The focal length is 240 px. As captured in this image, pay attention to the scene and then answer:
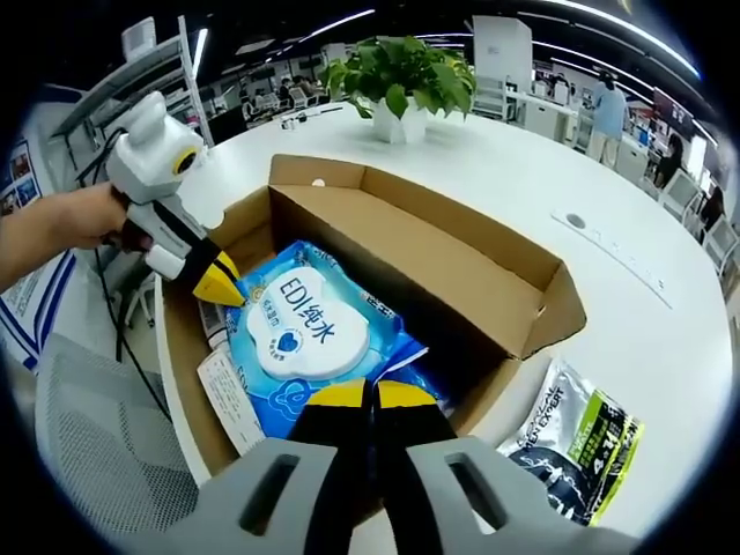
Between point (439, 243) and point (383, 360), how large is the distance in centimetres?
13.8

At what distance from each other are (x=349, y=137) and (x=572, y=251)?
64.3cm

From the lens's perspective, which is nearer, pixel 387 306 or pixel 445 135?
pixel 387 306

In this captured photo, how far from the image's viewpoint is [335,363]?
0.433ft

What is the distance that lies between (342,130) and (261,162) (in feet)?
0.97

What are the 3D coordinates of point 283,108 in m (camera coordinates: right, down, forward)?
(-2.029, -3.841, 4.462)

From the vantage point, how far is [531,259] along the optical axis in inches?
8.21

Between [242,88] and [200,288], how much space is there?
651.7 cm

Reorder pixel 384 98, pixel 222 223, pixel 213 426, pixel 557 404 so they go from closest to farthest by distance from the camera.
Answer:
pixel 213 426, pixel 557 404, pixel 222 223, pixel 384 98

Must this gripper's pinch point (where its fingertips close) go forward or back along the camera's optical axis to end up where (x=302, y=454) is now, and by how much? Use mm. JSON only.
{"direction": "back", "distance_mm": 75}

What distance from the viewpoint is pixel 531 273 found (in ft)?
0.69

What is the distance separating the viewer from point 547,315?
127 mm

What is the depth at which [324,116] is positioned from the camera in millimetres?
996

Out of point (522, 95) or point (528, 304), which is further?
point (522, 95)

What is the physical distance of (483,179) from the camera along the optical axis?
392mm

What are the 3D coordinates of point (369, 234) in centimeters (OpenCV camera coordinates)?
(-0.1, -3.0, 18.6)

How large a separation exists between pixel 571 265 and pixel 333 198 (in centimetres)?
31.2

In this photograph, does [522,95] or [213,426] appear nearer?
[213,426]

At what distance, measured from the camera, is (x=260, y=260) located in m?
0.29

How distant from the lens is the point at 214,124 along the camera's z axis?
1745mm

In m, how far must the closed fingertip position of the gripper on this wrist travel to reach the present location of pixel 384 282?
0.06

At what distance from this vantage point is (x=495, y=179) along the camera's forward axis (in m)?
0.39

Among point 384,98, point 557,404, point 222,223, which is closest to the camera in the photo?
point 557,404

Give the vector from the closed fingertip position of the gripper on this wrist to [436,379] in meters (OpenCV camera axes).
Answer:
(0.031, 0.014, 0.016)

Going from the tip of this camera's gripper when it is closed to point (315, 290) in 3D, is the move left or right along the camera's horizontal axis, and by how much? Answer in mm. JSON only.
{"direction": "left", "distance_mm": 53}

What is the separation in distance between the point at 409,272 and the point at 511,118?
11.059 feet

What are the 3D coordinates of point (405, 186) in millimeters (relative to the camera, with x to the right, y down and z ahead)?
(44, -112, 301)
